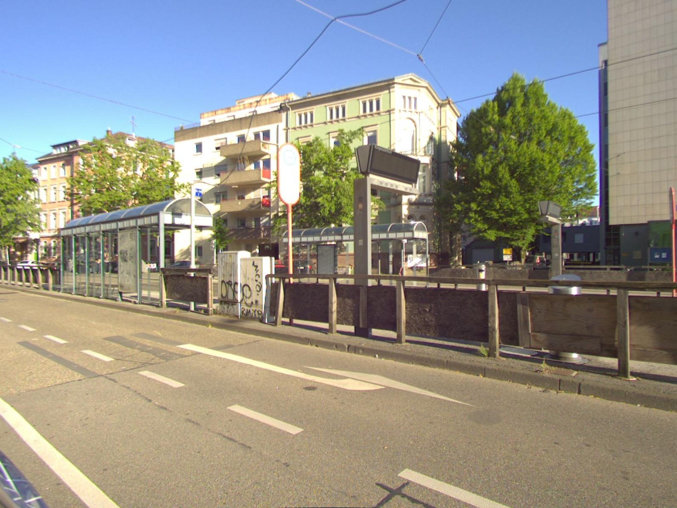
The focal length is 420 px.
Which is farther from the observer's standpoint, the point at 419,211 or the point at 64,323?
the point at 419,211

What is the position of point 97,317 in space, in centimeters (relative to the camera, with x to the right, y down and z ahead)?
(-611, 157, 1067)

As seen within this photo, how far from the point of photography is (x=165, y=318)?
399 inches

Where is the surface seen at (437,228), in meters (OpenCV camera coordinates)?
(9.42, -2.37, 40.29)

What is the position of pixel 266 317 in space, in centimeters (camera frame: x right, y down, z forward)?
(-150, 128, 877)

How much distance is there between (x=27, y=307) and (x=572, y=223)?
3371cm

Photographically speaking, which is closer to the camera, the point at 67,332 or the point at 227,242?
the point at 67,332

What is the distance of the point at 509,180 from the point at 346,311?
2496 centimetres

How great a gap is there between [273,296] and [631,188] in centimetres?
3482

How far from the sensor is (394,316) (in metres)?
6.58

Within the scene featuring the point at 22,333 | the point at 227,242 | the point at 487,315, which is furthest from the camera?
the point at 227,242

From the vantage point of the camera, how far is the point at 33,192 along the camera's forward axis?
184 feet

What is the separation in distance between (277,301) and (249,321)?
983 millimetres

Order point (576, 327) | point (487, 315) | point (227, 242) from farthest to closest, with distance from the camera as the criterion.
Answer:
point (227, 242)
point (487, 315)
point (576, 327)

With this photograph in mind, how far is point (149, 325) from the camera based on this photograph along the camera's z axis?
9371 millimetres

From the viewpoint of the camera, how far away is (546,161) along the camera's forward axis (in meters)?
27.8

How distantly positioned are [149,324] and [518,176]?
26.0 metres

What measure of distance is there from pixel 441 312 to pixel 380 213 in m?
30.5

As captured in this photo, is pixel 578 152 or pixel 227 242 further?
pixel 227 242

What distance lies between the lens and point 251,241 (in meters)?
42.3

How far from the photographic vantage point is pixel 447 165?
129ft

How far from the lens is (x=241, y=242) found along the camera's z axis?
4297 cm

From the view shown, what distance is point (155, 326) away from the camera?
30.3 feet
